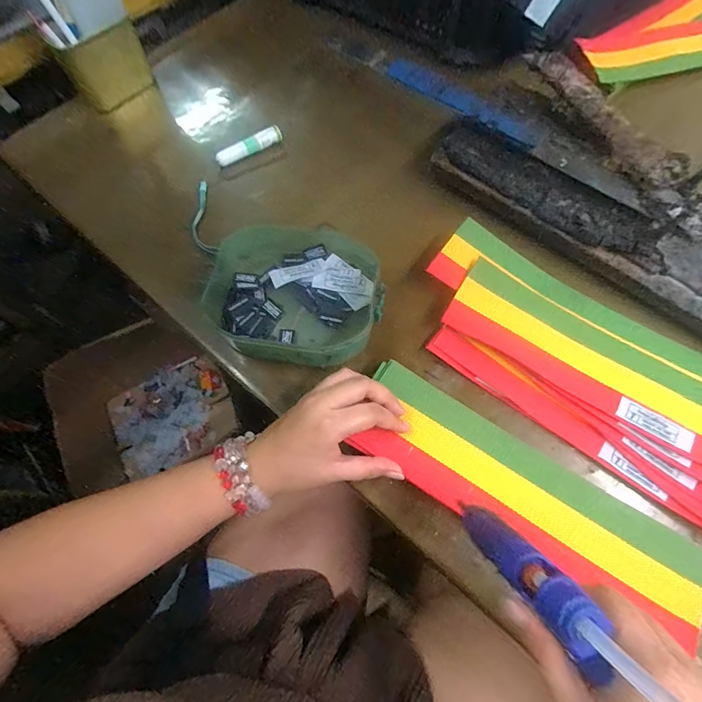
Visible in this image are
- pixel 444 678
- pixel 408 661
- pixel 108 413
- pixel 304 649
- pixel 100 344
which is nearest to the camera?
pixel 304 649

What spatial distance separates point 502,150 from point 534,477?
1.099ft

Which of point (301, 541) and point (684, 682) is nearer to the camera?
point (684, 682)

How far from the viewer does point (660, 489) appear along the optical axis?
1.076 feet

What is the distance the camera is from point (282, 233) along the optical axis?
448 millimetres

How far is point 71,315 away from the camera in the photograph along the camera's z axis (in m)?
0.798

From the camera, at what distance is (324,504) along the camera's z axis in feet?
1.523

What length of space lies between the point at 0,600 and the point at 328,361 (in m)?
0.276

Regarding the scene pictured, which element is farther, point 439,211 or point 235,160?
point 235,160

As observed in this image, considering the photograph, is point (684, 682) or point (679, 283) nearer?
point (684, 682)

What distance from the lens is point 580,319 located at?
1.284 feet

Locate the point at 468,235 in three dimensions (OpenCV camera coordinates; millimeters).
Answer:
(122, -119, 408)

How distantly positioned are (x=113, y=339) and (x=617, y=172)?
3.367 feet

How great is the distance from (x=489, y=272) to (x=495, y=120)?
0.174 m

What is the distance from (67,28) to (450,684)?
894 mm

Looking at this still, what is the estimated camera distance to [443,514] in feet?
1.075

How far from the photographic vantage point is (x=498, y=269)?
1.303ft

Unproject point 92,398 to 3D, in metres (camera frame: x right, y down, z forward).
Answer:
(-0.705, 0.130, 1.077)

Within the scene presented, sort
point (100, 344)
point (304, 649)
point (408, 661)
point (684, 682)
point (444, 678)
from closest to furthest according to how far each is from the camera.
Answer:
1. point (684, 682)
2. point (304, 649)
3. point (408, 661)
4. point (444, 678)
5. point (100, 344)

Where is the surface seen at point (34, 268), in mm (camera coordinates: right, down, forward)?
(-465, -121, 580)

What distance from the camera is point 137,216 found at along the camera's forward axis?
695 millimetres

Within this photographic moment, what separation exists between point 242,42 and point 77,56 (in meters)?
0.288

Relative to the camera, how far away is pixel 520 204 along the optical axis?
16.44 inches
